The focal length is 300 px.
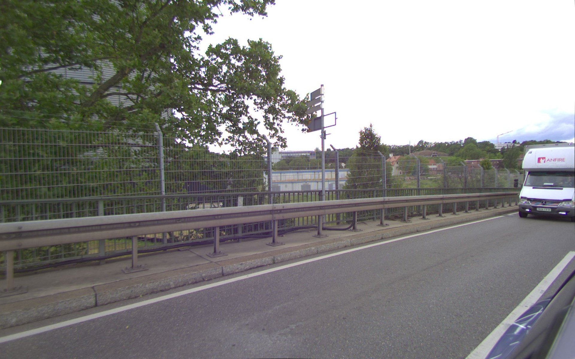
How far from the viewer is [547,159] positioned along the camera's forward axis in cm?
1267

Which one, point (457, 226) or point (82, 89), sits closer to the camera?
point (82, 89)

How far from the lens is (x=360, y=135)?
14.0 m

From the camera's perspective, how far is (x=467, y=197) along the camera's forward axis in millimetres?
12381

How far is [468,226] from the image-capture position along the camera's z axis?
9492mm

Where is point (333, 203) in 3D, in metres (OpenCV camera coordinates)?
(1.17, 0.62, 7.01)

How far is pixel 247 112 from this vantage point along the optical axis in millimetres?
9755

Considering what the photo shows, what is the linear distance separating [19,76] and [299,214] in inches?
229

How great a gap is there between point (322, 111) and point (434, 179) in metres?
7.57

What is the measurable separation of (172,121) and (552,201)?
14281 mm

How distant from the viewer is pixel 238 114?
9140 millimetres

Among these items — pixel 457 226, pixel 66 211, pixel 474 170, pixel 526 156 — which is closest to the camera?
pixel 66 211

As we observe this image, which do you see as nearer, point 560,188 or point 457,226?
point 457,226

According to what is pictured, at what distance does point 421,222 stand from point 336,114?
4558 mm

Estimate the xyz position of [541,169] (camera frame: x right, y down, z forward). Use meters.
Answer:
(11.32, -0.28, 13.05)

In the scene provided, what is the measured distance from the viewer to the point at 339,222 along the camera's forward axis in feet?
28.7

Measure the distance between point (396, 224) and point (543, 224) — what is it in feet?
19.7

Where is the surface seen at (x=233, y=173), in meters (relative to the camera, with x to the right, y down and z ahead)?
(-1.61, -0.07, 9.45)

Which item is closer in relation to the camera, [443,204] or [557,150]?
[443,204]

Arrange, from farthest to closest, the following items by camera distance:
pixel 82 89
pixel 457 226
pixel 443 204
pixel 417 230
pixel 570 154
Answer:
pixel 570 154
pixel 443 204
pixel 457 226
pixel 417 230
pixel 82 89

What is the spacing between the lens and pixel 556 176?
42.5 feet

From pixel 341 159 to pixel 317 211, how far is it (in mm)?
2538

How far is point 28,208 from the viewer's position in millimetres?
4938
